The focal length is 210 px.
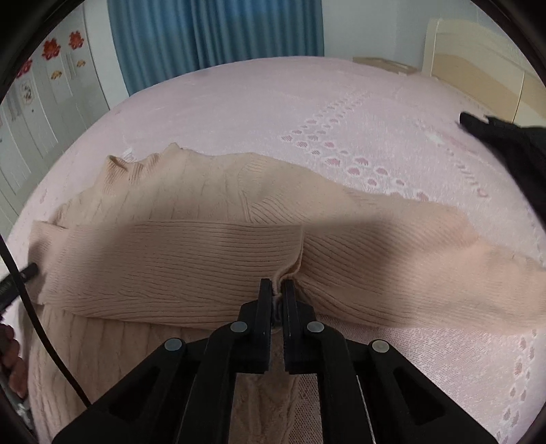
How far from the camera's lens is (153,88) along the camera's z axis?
84.4 cm

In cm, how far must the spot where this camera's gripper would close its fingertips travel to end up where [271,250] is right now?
2.6

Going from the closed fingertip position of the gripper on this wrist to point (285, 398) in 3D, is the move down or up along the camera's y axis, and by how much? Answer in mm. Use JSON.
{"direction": "down", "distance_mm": 53}

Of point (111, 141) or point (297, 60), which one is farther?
point (297, 60)

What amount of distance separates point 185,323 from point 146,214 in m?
0.120

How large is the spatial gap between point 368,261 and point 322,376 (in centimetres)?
8.8

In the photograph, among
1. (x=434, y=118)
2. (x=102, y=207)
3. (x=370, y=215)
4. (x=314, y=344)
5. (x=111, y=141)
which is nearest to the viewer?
(x=314, y=344)

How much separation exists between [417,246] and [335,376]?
107 millimetres

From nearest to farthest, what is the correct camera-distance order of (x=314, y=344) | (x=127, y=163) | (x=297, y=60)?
1. (x=314, y=344)
2. (x=127, y=163)
3. (x=297, y=60)

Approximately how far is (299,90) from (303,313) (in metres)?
0.469

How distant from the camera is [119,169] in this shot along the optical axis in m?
0.224

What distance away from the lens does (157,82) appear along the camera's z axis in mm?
1359

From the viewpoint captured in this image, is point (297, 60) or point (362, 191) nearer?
point (362, 191)

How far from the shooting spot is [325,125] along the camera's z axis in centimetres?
27.1

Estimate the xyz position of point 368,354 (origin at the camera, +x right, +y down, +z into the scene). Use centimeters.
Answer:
(3.3, 4.4, 6.3)

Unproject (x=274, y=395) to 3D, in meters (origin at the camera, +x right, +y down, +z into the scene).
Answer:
(-0.001, 0.088, 0.090)

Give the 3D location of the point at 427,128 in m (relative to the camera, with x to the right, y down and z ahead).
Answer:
(0.277, -0.191, 0.280)

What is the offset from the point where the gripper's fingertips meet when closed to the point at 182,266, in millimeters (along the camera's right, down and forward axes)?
(-66, -13, 6)

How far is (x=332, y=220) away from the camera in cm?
14.6

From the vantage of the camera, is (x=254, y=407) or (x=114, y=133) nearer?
(x=254, y=407)

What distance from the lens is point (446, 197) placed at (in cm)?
17.3

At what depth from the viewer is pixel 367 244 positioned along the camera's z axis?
4.97 inches

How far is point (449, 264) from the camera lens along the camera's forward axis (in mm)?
113

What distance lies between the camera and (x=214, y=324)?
0.367 ft

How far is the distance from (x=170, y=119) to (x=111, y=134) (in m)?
0.247

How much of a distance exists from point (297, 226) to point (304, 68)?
0.786 meters

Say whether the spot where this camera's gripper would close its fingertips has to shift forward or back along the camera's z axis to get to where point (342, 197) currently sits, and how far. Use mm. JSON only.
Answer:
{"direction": "forward", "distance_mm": 35}
